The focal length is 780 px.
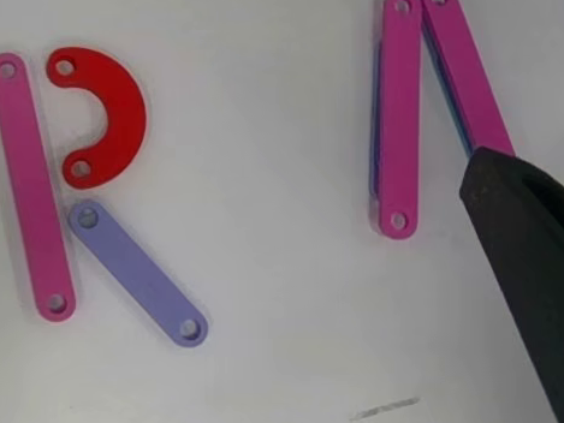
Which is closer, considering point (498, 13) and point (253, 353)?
point (253, 353)

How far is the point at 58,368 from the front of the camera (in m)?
0.345

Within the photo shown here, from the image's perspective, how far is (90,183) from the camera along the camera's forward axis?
0.358 metres

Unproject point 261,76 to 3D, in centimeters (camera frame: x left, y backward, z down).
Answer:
(1.2, -40.2, -6.9)

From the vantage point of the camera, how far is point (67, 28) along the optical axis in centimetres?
36.8

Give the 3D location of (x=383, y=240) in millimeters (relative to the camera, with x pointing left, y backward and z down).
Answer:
(-48, -413, 15)

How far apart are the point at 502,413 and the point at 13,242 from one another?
25.9 centimetres

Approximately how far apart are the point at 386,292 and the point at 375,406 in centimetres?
5.6

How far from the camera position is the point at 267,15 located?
40.8 cm

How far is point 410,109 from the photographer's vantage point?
16.40 inches

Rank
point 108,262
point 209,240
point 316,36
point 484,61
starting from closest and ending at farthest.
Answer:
1. point 108,262
2. point 209,240
3. point 316,36
4. point 484,61

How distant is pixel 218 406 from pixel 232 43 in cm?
18.0

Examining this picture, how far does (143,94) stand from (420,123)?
0.148 meters

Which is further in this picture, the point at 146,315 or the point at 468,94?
the point at 468,94

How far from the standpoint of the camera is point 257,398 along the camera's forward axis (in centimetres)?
37.8

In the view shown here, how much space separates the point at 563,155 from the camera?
1.508ft

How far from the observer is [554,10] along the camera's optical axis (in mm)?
471

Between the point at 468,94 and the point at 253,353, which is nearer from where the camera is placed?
the point at 253,353

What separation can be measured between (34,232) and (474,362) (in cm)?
23.1

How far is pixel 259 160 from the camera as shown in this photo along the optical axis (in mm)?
395

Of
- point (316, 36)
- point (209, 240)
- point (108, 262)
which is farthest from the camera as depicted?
point (316, 36)

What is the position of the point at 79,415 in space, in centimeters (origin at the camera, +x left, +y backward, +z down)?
(9.2, -34.6, 9.4)

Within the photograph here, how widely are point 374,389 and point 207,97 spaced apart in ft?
0.544
